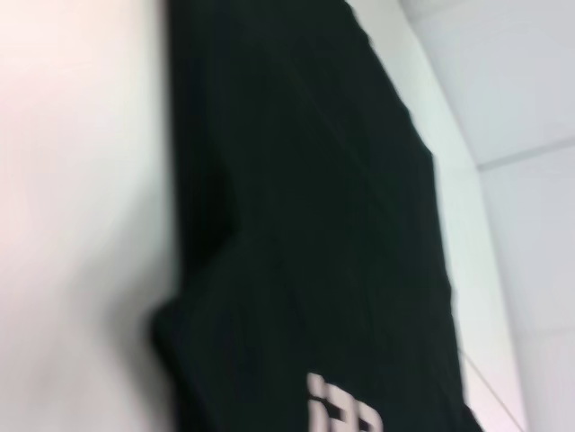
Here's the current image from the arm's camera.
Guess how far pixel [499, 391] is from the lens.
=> 0.767 m.
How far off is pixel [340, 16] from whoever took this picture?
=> 0.561 m.
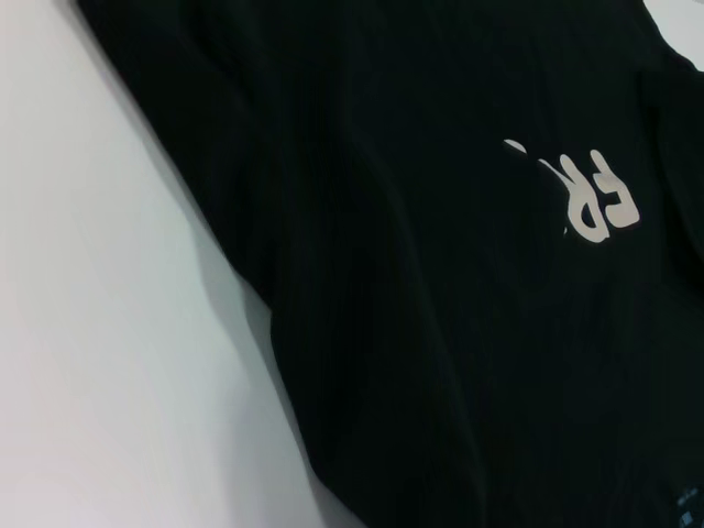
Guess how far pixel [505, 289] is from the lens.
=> 0.278 m.
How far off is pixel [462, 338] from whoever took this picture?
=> 0.252 m.
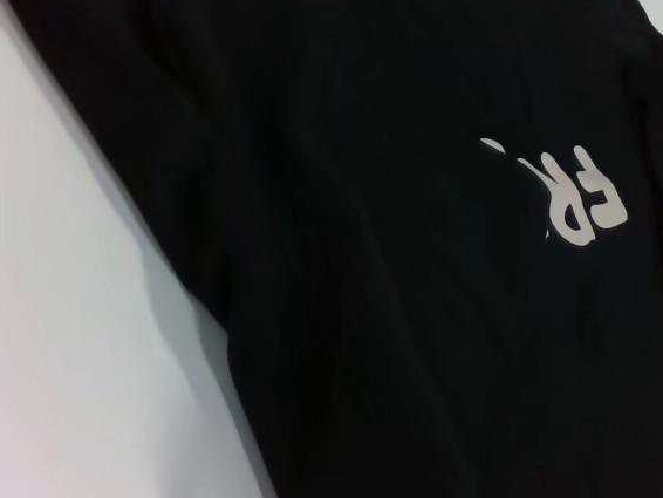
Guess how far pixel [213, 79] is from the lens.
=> 0.236 m.
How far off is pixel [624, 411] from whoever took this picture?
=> 0.301 m.
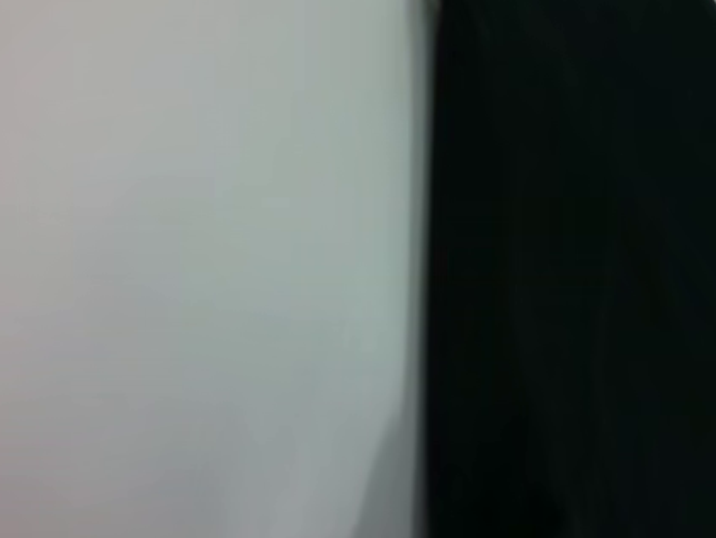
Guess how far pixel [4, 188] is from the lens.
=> 0.168 m.
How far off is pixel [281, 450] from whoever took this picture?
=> 0.200 m.
